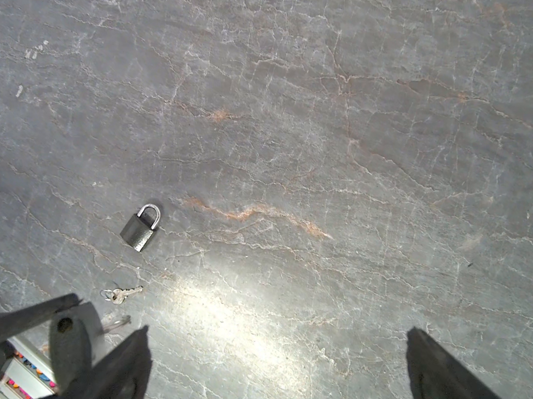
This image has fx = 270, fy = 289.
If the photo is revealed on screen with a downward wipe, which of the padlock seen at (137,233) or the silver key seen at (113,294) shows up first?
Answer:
The padlock.
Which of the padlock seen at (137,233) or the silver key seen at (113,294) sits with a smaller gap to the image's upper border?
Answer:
The padlock.
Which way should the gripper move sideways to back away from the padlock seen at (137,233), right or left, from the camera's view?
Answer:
Right.
